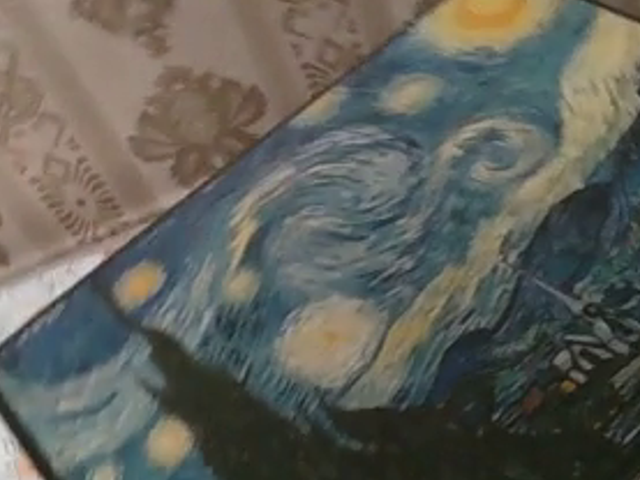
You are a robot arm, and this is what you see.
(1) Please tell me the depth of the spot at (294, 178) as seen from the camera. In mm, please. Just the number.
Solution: 305
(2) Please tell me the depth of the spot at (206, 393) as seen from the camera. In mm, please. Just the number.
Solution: 259
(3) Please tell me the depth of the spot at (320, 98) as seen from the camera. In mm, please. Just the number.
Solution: 328
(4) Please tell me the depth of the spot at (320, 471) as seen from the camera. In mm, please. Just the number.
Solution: 232
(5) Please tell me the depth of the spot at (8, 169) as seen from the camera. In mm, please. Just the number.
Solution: 430
